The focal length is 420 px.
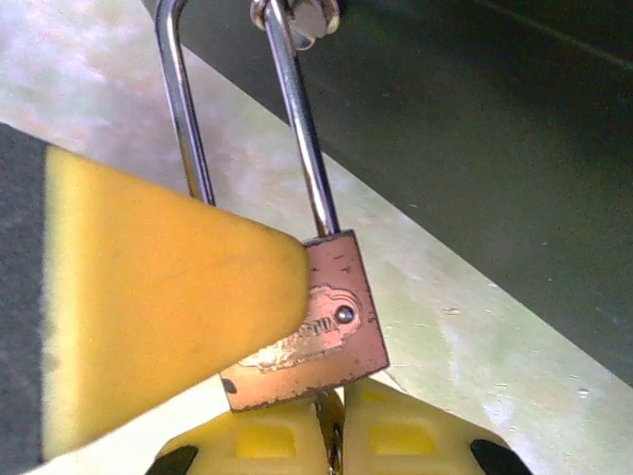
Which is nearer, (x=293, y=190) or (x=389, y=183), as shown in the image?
(x=389, y=183)

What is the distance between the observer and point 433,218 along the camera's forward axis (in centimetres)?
13.1

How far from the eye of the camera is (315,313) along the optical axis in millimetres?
70

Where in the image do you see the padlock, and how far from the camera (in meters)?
(321,319), 0.070 meters

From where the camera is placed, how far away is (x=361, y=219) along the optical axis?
154 millimetres

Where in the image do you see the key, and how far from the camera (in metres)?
(333,434), 0.076 metres

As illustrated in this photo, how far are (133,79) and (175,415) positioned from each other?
16.7cm

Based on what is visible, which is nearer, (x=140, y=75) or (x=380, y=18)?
(x=380, y=18)

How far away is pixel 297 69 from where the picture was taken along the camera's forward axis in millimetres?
77

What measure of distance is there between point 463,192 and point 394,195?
0.136 feet

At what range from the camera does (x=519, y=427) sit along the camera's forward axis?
11.8cm

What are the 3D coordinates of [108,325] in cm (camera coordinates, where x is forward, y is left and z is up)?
(4.7, 2.3, -1.0)

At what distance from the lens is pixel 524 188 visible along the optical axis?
3.21 inches

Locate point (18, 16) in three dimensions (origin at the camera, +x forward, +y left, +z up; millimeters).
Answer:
(269, 192, 142)

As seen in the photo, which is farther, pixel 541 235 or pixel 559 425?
pixel 559 425

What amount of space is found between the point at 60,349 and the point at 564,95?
2.82 inches

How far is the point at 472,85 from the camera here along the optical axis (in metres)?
0.071

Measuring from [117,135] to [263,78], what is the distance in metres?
0.091

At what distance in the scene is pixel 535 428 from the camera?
11.7cm
